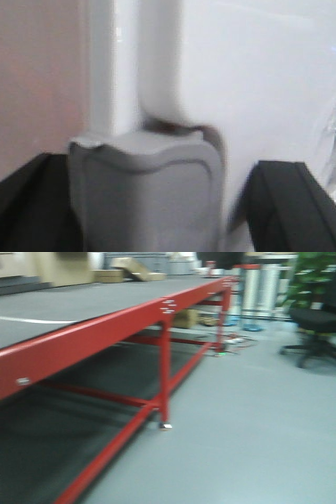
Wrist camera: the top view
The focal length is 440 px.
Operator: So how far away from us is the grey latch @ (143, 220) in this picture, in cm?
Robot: About 8.8 cm.
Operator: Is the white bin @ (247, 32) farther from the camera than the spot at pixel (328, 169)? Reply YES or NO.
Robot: NO.
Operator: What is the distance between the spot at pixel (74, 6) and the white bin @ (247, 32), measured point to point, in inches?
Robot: 1.5 in
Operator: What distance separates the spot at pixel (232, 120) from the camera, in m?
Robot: Roughly 0.103 m.
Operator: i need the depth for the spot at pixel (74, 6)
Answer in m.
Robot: Looks like 0.085 m.
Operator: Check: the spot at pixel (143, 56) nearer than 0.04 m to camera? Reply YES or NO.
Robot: NO.
